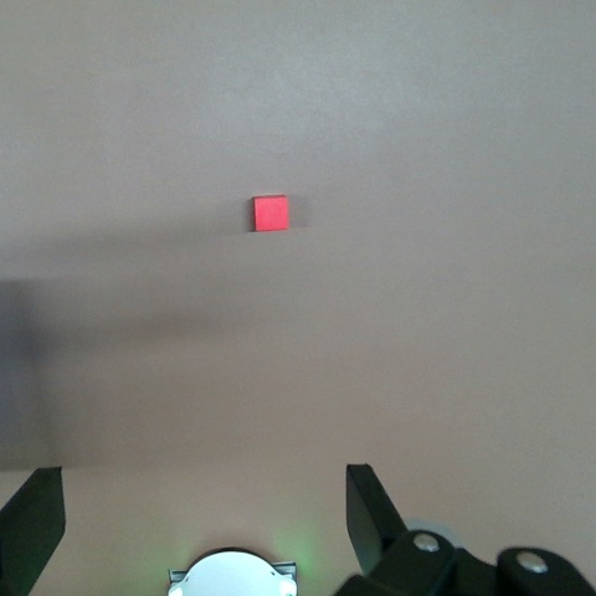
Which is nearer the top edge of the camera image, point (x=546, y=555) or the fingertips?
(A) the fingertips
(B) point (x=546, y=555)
A
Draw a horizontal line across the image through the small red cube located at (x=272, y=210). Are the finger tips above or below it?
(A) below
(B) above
A
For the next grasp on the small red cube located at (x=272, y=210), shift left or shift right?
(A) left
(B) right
B
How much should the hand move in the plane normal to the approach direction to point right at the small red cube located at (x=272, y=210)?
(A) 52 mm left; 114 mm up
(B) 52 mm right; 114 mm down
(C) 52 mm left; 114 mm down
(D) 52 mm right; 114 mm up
D
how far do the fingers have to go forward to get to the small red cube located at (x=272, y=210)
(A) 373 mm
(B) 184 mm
A
